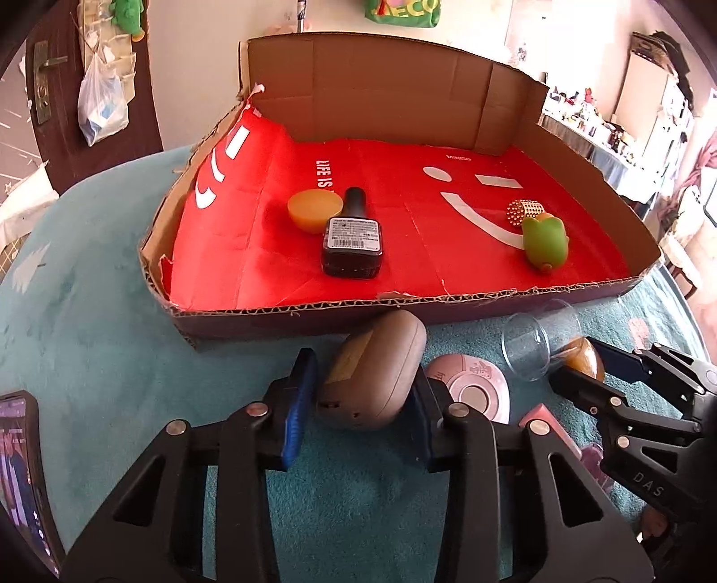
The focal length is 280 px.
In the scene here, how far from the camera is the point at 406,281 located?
0.164 metres

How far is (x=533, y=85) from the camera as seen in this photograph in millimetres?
234

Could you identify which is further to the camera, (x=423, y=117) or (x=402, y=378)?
(x=423, y=117)

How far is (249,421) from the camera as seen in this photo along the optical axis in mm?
70

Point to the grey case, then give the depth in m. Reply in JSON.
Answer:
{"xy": [371, 372], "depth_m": 0.092}

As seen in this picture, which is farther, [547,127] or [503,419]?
[547,127]

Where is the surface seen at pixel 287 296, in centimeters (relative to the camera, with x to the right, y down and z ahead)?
(-3.7, 0.5, 14.8)

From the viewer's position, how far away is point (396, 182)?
0.240m

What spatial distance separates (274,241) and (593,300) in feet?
0.855

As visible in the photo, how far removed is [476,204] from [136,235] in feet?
1.015

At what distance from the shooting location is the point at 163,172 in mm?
252

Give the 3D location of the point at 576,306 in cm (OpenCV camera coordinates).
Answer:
(17.6, 1.5, 16.9)

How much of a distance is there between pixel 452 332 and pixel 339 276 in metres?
0.073

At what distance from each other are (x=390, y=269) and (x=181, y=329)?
0.122 meters

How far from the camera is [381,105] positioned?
0.270 m

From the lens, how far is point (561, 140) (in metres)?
0.226

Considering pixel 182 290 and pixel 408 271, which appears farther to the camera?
pixel 408 271

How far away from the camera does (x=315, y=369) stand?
11.0 centimetres
